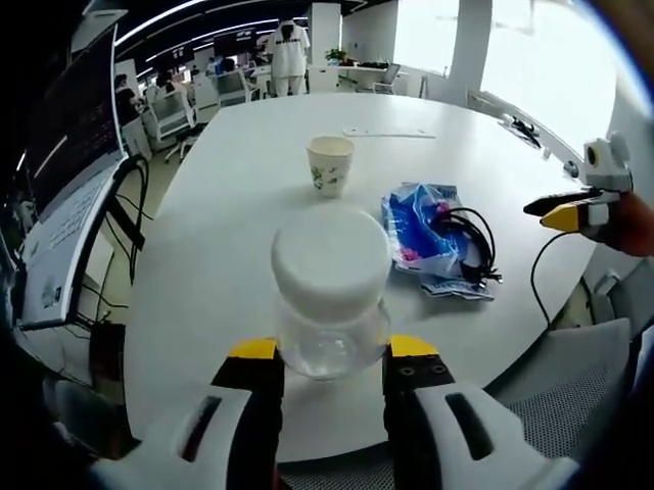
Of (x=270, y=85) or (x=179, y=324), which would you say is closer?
(x=179, y=324)

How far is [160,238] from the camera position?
278mm

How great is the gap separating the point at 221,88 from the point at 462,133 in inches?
102.76

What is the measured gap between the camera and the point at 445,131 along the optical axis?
0.612m

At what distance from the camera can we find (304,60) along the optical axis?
75.07 inches

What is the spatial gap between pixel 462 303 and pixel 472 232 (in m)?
0.115

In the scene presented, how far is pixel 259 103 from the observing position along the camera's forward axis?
30.72 inches

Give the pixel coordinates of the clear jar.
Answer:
(331,307)

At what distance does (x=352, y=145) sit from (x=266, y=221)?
168mm

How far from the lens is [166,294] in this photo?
0.717 ft

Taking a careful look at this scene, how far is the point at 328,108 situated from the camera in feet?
2.217

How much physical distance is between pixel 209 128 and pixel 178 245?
58.0 centimetres

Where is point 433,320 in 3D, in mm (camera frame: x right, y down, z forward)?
(113, 86, 212)

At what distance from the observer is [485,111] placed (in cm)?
160.8

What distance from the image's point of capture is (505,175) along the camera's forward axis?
454 mm

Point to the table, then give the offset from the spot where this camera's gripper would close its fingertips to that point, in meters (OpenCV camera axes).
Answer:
(225, 235), offset (-0.154, -0.062, 0.160)

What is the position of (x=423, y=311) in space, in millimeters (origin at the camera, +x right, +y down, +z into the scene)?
(102, 77, 219)

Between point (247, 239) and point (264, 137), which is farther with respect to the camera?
point (264, 137)

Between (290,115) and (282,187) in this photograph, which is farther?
(290,115)
